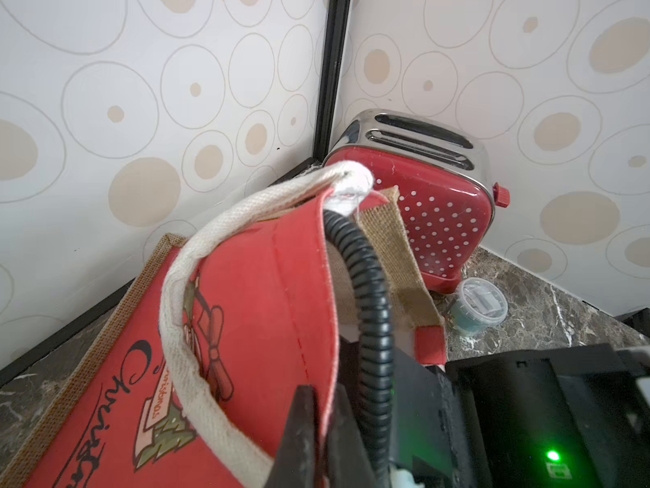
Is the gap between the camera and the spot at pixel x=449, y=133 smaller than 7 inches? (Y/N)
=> N
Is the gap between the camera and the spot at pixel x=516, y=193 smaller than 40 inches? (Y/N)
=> Y
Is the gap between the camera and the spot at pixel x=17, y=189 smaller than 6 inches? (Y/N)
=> N
